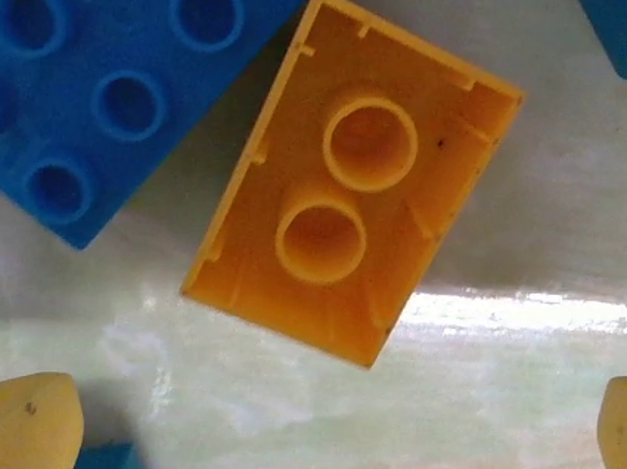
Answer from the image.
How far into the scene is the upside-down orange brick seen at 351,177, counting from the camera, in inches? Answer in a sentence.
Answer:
The z-distance from the camera to the upside-down orange brick seen at 351,177 is 3.4 inches.
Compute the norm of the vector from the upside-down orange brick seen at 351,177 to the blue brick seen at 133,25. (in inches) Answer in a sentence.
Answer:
distance from the upside-down orange brick seen at 351,177 to the blue brick seen at 133,25 is roughly 1.4 inches
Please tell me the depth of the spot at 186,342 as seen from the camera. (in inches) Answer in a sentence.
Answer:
Looking through the camera, the spot at 186,342 is about 4.6 inches away.
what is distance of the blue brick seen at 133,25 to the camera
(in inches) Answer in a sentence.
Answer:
By my estimate, the blue brick seen at 133,25 is 2.9 inches from the camera.
